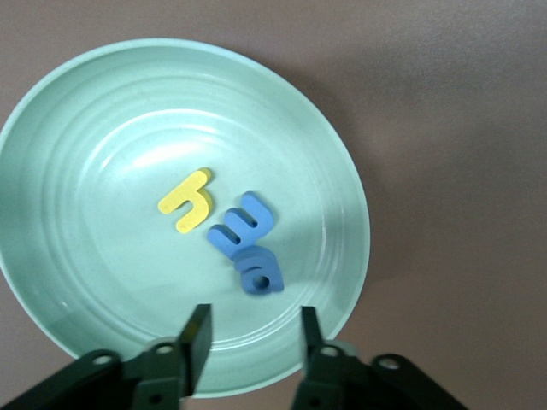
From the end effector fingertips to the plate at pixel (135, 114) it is 129mm.
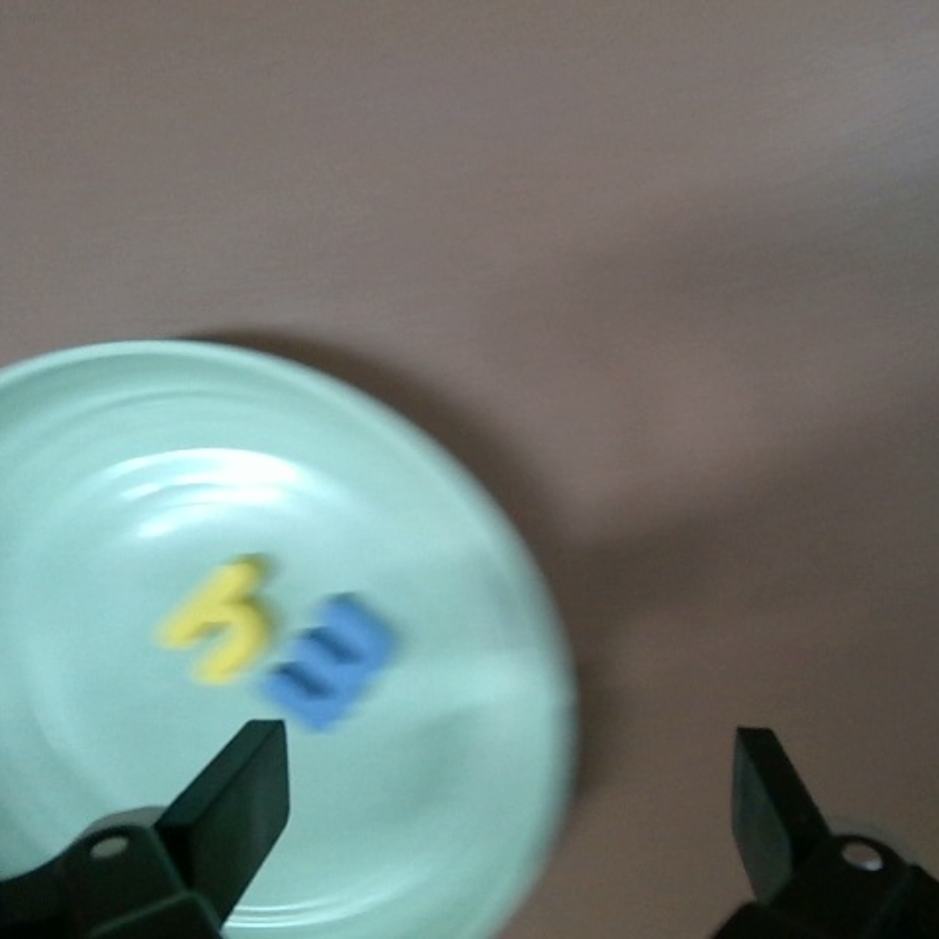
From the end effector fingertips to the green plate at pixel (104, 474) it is 140mm.
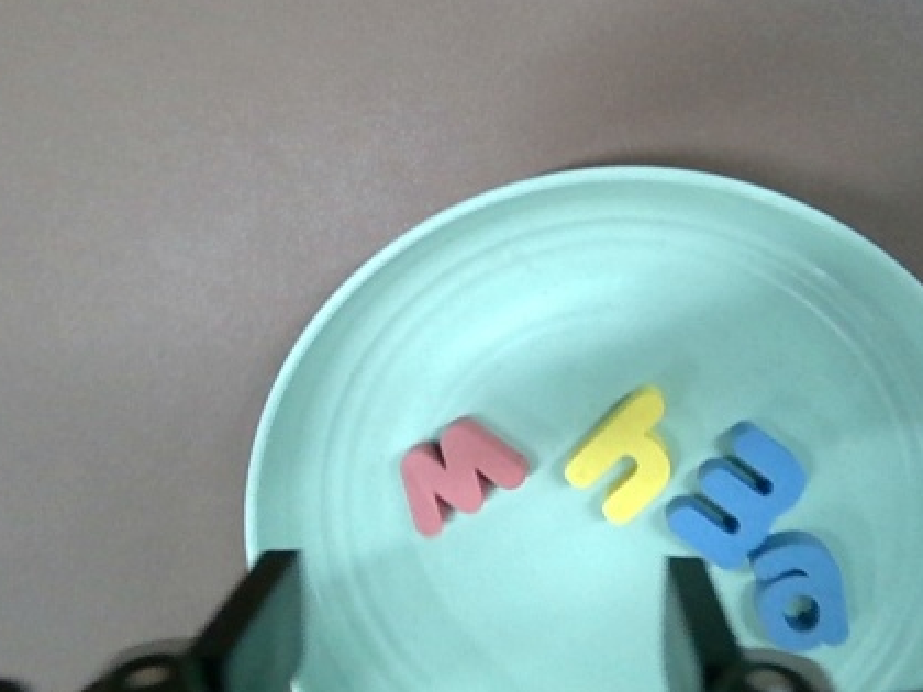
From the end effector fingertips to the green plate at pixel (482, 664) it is 98mm.
